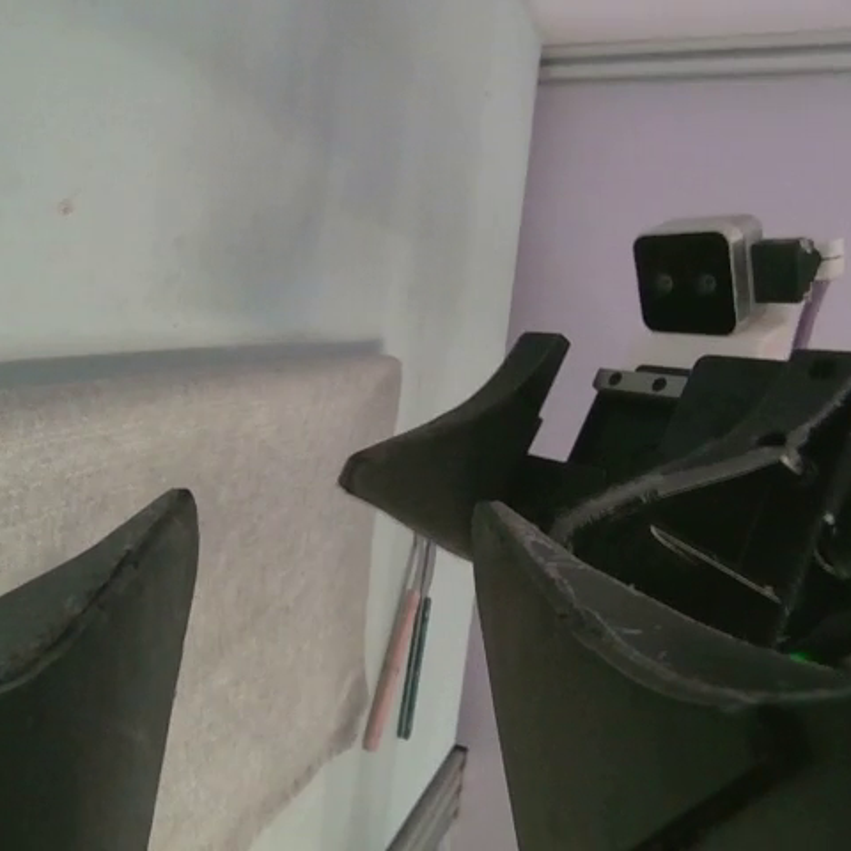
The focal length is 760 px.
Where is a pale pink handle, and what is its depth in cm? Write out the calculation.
Location: (396, 655)
Edge pixels: (369, 751), (414, 590)
Size in the image = sqrt((414 - 369)^2 + (751 - 590)^2) = 167 px
Real size: about 11.6 cm
Distance from the camera = focal length * real size / size in the image = 760 * 11.6 / 167 = 52.8 cm
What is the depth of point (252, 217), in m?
0.305
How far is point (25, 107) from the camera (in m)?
0.200
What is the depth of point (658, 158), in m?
0.720
